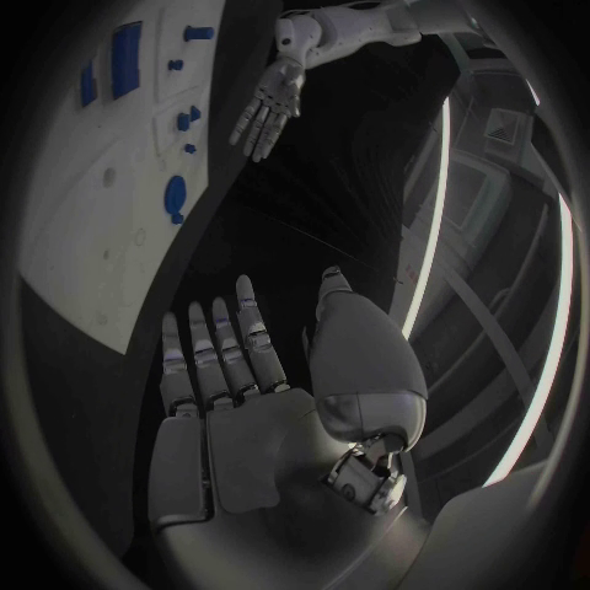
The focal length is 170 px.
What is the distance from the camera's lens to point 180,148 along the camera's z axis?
0.222m

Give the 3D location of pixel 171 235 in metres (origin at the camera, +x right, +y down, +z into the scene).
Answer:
(-0.271, -0.107, 0.305)

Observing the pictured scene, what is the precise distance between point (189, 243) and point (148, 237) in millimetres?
204

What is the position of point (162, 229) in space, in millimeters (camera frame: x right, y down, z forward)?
(-260, -106, 263)

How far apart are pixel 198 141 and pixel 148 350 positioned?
40.7cm

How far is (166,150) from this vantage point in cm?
18.9

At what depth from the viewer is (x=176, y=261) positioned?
1.201 feet

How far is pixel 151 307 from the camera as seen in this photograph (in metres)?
0.293

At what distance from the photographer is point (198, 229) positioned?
0.448m

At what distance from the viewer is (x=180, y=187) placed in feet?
0.841

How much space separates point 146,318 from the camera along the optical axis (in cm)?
27.9

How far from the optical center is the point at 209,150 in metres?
0.340

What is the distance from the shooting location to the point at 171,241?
1.024ft

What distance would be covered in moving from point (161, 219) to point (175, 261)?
129 millimetres

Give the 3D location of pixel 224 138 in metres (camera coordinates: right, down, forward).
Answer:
(-0.204, -0.379, 0.390)
